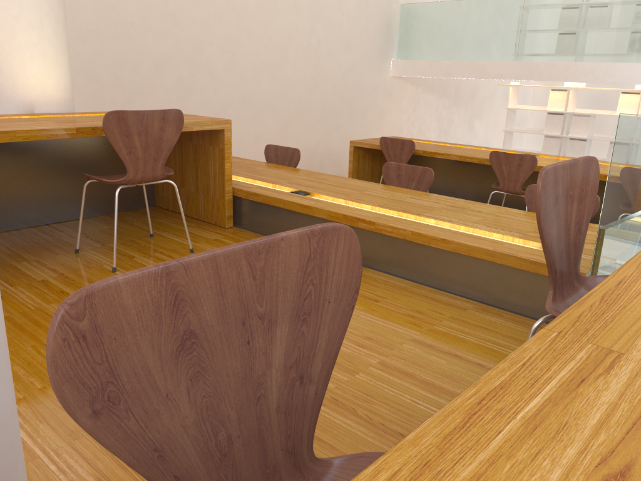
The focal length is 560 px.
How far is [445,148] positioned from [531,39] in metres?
2.72

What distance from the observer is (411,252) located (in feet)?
7.96

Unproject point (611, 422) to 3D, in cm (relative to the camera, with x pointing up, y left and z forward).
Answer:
(-15, -23, 44)

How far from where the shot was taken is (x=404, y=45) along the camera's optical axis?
8028 mm

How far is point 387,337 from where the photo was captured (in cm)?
192

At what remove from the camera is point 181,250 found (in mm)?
2754

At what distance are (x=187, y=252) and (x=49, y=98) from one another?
121 centimetres

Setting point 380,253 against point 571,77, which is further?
point 571,77

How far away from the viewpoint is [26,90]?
9.74 feet

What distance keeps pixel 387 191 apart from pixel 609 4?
4.76m

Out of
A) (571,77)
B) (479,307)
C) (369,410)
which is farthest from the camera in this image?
(571,77)

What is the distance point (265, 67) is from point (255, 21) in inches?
19.7

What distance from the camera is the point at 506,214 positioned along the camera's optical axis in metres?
2.72

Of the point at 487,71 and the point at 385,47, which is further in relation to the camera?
the point at 385,47

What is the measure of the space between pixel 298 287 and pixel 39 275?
2086 millimetres

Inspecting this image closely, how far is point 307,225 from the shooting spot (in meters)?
2.83

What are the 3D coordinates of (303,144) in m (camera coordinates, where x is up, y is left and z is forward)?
(1.22, 0.22, 7.10)

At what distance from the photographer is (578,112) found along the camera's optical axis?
7.60m

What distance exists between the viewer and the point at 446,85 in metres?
9.36

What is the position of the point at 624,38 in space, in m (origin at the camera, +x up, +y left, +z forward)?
(2.24, -3.37, 6.16)

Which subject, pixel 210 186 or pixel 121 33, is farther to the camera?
pixel 121 33

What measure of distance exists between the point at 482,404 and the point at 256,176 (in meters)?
3.11

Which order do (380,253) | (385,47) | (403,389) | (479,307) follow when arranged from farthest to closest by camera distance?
(385,47)
(380,253)
(479,307)
(403,389)
